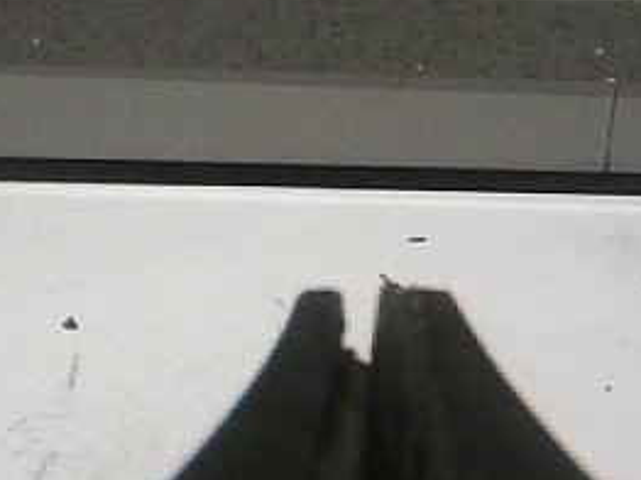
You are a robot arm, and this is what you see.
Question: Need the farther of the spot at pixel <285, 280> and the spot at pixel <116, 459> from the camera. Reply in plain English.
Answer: It would be the spot at pixel <285, 280>.

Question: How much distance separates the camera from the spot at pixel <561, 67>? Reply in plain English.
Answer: Roughly 515 mm from the viewpoint.

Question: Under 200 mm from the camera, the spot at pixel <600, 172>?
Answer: no

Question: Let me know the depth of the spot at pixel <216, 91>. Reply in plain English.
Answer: The depth is 534 mm.

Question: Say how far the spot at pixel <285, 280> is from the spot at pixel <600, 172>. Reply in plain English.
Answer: Around 165 mm.

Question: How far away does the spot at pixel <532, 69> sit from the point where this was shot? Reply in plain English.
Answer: It's 517 mm away.

